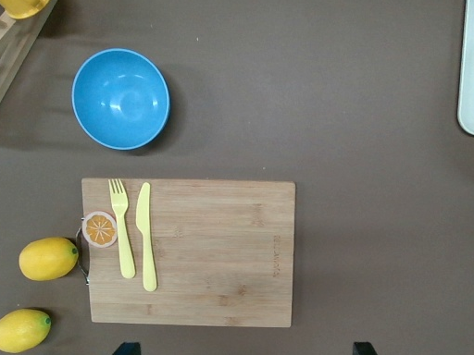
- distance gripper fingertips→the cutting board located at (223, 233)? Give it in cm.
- 40.2 centimetres
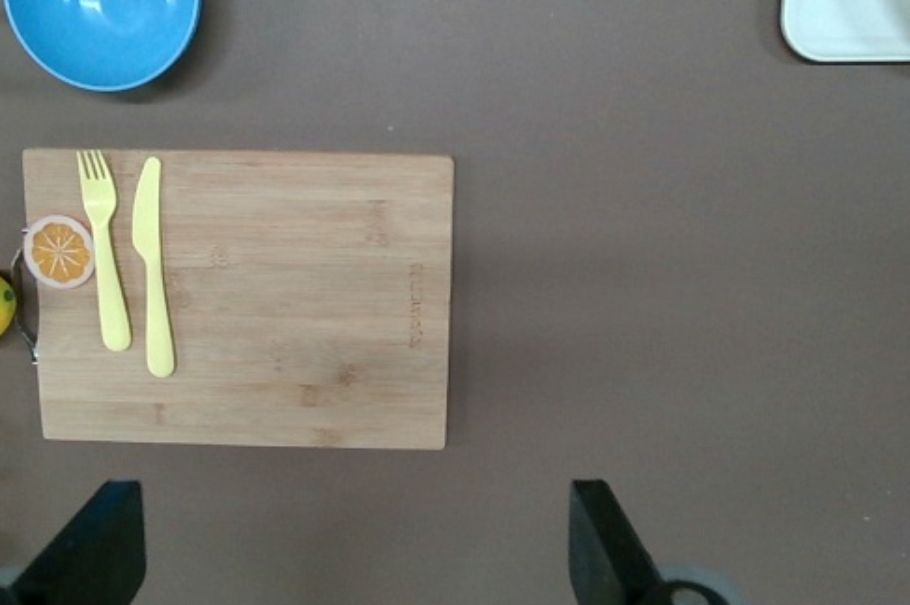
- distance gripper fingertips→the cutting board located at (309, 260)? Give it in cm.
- 40.2 centimetres
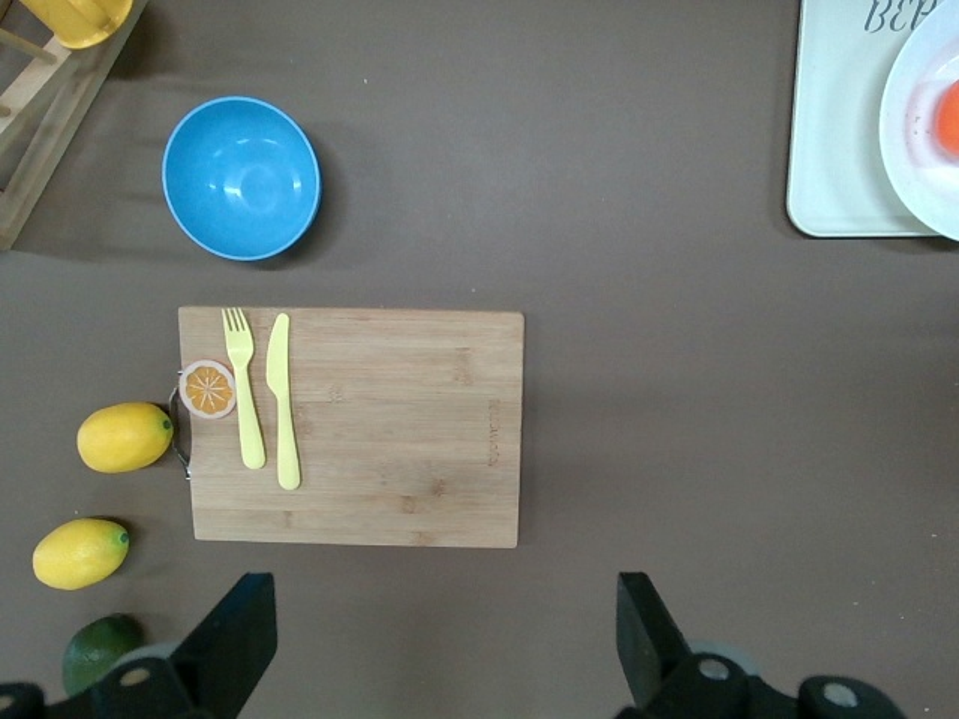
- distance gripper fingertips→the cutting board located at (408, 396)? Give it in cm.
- 40.2 centimetres
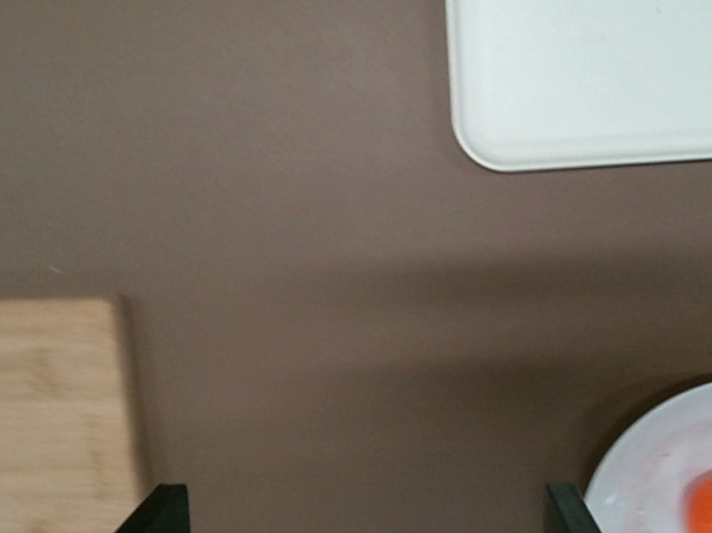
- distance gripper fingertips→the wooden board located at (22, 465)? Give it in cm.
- 39.8 centimetres
